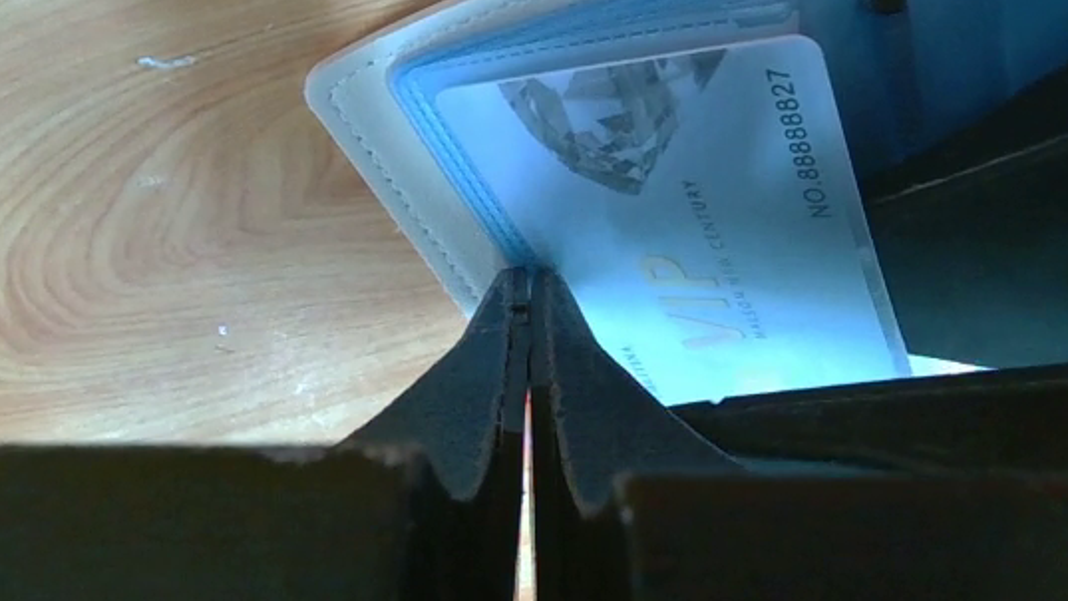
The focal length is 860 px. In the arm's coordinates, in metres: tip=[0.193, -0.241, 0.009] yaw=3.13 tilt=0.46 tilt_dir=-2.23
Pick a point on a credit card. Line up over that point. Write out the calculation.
Credit card: at (659, 164)
Where the gripper would land: (521, 269)
Gap right in the image ≈ 0.011 m
Gap up in the image ≈ 0.035 m
Image right, in the arm's axes = (cos(yaw), sin(yaw)) = (cos(3.13), sin(3.13)) = (-1.000, 0.012)
Image up, in the arm's axes = (-sin(yaw), cos(yaw)) = (-0.012, -1.000)
Move = gap right * image right + gap up * image up = 0.011 * (-1.000, 0.012) + 0.035 * (-0.012, -1.000) = (-0.011, -0.035) m
New position = tip + move = (0.193, -0.241) + (-0.011, -0.035) = (0.182, -0.276) m
Length of the move = sqrt((-0.011)^2 + (-0.035)^2) = 0.037 m
Lined up before moving (within 0.02 m)? 0.037 >= 0.02, so no
